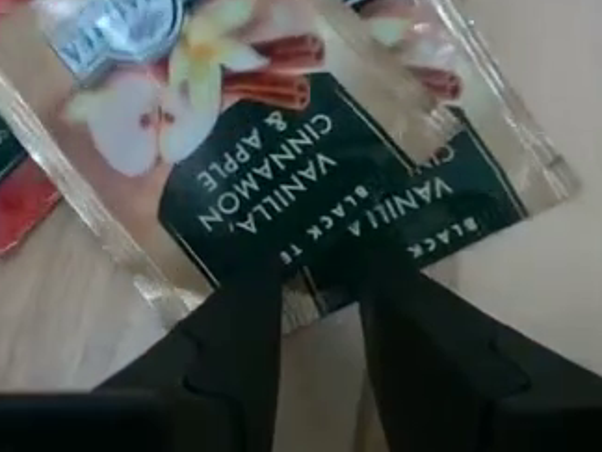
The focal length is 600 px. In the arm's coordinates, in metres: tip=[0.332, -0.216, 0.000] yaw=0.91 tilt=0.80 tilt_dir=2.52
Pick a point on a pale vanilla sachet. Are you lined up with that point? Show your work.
Pale vanilla sachet: at (266, 134)
Where the gripper would land if lowered straight down: (325, 285)
Offset right in the image: about -0.010 m
Offset up in the image: about 0.026 m
Image right, in the arm's axes = (cos(yaw), sin(yaw)) = (cos(0.91), sin(0.91)) = (0.614, 0.790)
Image up, in the arm's axes = (-sin(yaw), cos(yaw)) = (-0.790, 0.614)
Move = offset right * image right + offset up * image up = -0.010 * (0.614, 0.790) + 0.026 * (-0.790, 0.614) = (-0.027, 0.008) m
Target = tip + move = (0.332, -0.216) + (-0.027, 0.008) = (0.305, -0.208) m
Length of the move = sqrt((-0.027)^2 + 0.008^2) = 0.028 m
Lined up (within 0.02 m)? 0.028 >= 0.02, so no
